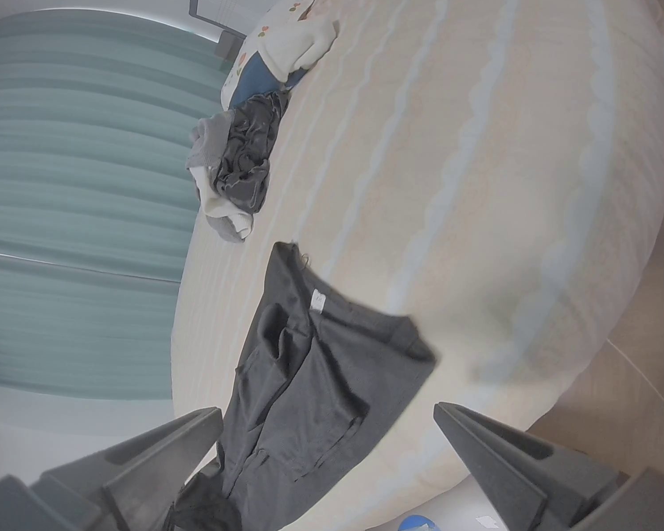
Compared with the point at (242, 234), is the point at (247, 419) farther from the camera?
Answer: Nope.
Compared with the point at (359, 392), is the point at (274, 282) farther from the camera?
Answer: Yep.
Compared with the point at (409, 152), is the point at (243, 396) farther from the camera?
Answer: Yep.
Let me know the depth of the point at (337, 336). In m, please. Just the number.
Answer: 0.168
